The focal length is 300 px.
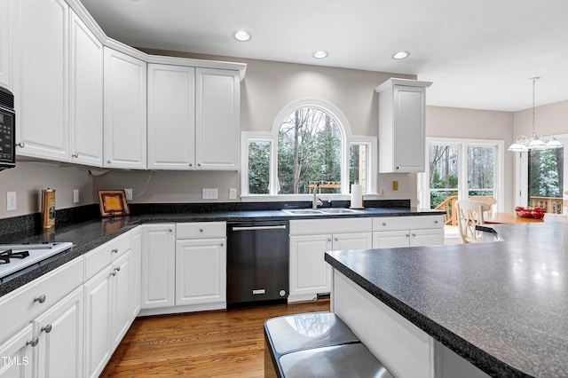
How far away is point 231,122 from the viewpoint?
120 inches

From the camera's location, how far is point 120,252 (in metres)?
2.11

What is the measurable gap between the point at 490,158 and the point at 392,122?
3516 mm

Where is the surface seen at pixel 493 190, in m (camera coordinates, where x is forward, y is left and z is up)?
(5.78, -4.10, -0.03)

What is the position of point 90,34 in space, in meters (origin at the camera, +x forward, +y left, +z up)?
(2.29, 1.49, 1.20)

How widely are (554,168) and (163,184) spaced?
21.0 ft

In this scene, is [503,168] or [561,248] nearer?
[561,248]

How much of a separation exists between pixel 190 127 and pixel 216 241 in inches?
46.1

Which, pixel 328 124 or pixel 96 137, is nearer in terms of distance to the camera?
pixel 96 137

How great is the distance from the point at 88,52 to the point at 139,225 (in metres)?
1.41

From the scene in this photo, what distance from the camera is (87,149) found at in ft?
7.39

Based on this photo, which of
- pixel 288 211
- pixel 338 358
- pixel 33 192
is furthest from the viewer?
pixel 288 211

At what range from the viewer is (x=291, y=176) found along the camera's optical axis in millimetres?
3701

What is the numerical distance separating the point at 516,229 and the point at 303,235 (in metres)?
1.70

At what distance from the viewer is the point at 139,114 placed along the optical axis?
281 cm

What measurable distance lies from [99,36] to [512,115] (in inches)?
271

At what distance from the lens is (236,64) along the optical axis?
3.02 m

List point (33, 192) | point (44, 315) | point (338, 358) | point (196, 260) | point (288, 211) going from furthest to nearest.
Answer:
point (288, 211) > point (196, 260) > point (33, 192) > point (44, 315) > point (338, 358)

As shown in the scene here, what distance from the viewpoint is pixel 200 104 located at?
2979 mm

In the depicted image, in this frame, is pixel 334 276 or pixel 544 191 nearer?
pixel 334 276

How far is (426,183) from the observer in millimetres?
5492

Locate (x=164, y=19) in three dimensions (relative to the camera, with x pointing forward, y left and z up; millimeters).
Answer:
(2680, 1081, 1530)

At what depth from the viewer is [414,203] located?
4.05 meters
